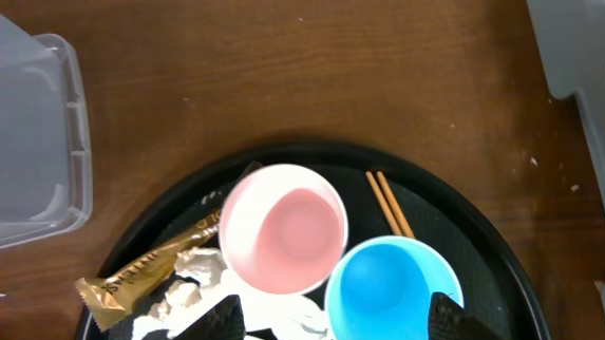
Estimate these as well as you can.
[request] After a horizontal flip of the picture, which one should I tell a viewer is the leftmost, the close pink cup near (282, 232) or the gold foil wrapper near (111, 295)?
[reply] The close pink cup.
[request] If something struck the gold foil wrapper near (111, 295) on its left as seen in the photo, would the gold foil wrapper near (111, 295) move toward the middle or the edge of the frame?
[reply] The middle.
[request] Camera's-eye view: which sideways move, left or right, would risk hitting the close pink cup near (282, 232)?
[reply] Left.
